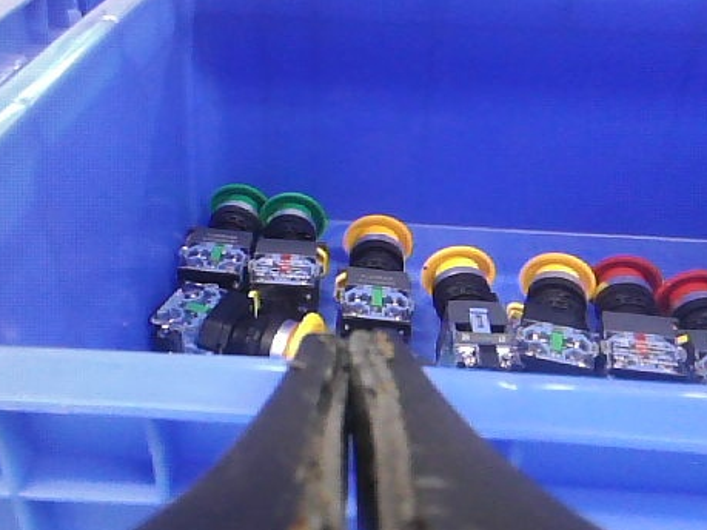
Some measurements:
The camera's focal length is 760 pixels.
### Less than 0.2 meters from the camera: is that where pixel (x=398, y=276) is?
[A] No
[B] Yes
A

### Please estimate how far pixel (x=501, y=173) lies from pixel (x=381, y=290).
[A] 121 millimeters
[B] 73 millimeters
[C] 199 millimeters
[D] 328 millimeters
A

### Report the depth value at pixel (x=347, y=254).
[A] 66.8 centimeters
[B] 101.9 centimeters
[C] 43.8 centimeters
C

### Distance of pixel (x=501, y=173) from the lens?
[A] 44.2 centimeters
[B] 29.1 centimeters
A

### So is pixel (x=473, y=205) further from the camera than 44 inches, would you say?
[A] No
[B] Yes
A

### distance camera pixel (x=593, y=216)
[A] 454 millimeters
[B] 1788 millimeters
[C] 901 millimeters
A

